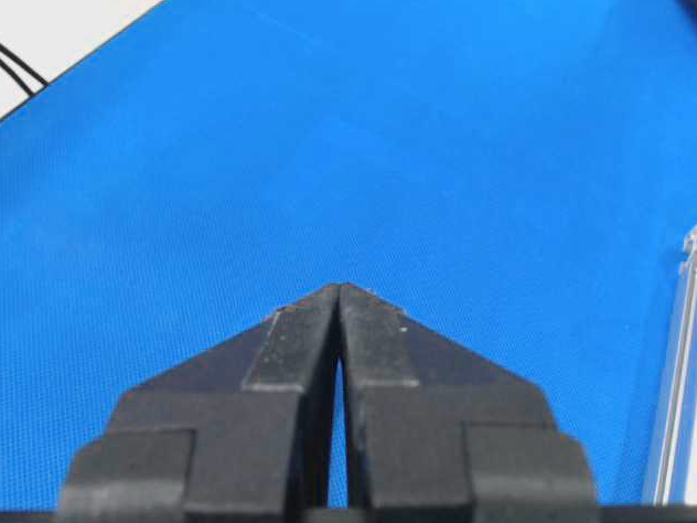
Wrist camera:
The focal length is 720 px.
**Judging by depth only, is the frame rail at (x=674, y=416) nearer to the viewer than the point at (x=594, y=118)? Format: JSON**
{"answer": true}

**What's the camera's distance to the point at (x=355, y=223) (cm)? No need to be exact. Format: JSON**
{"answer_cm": 30}

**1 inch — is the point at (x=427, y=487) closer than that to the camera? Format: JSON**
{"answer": false}

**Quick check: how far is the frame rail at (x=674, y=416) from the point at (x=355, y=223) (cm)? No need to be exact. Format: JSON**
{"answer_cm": 14}

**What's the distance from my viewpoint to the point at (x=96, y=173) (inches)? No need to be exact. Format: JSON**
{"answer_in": 11}

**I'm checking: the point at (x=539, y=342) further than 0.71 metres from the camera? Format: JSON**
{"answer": false}

